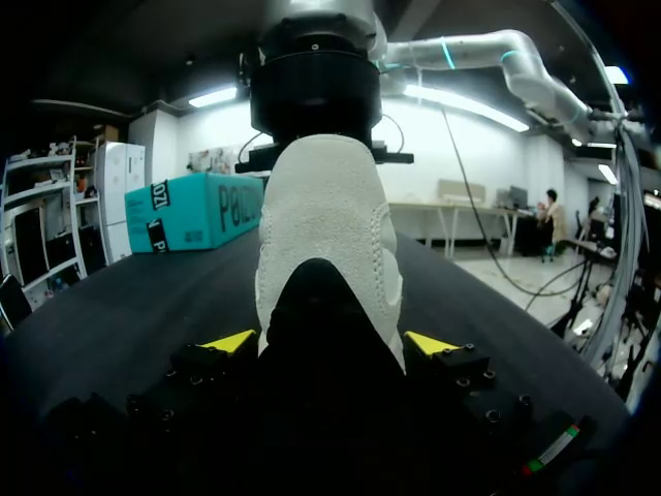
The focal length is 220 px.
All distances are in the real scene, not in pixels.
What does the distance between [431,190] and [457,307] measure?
3.30 m

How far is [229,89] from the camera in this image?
209.8 cm

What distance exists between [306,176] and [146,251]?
1.734 feet

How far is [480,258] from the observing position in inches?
104.53

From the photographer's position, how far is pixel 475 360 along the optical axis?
57 millimetres

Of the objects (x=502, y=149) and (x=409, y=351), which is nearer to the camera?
(x=409, y=351)

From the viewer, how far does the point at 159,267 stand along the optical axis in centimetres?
29.4

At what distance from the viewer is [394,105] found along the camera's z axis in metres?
2.69

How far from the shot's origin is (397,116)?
273.3cm

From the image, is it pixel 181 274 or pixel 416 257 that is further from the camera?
pixel 416 257

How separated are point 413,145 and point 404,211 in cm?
104.5

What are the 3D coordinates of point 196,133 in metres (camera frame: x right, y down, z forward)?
(-2.216, -1.970, 2.695)

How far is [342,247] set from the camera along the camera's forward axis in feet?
0.27

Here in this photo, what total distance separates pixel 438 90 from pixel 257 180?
310.9cm

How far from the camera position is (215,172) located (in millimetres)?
2837

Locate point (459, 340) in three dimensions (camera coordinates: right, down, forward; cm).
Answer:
(9.3, 6.3, 13.0)

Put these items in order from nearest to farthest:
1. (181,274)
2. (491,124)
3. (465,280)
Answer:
(465,280) < (181,274) < (491,124)

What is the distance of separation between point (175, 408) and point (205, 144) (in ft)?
12.48

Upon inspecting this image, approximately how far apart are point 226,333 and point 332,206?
130 millimetres

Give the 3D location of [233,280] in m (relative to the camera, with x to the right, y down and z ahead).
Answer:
(-0.120, 0.033, 0.250)

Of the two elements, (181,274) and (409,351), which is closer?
(409,351)

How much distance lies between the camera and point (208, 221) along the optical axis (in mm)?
378

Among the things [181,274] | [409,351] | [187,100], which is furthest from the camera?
[187,100]
